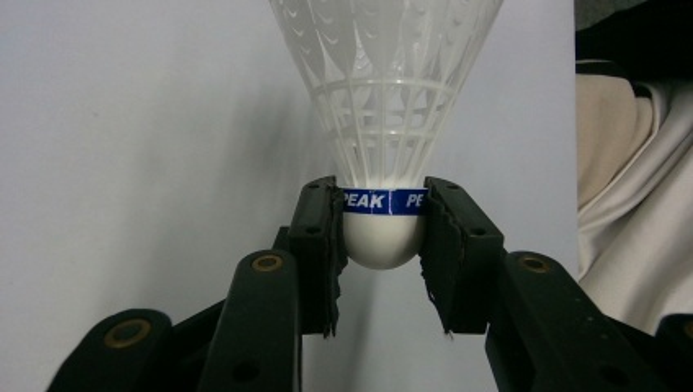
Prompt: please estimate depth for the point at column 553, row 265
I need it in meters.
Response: 0.071 m.

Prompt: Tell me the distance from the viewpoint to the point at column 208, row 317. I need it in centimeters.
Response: 6.8 cm.

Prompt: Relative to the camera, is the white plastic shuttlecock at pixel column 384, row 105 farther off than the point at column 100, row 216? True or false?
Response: False.

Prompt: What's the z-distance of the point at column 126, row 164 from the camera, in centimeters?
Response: 15.0 cm.

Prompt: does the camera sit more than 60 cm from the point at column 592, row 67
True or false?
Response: False.

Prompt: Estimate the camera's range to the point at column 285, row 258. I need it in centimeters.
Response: 7.3 cm.

